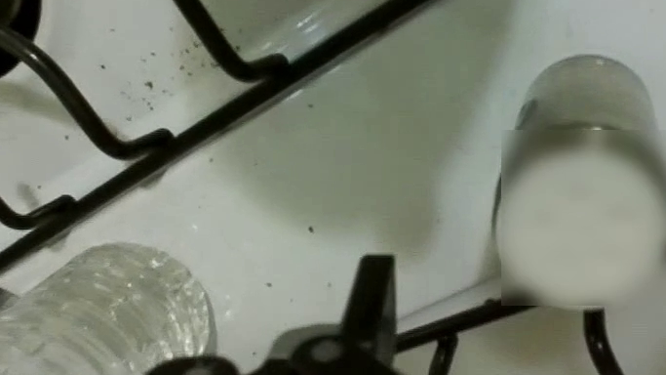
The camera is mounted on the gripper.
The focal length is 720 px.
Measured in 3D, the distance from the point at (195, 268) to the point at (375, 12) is 13 centimetres.
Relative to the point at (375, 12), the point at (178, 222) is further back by 5 centimetres.
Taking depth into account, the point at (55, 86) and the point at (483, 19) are 14 centimetres apart.
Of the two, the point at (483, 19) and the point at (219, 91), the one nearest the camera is the point at (483, 19).
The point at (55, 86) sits 26 centimetres from the camera.
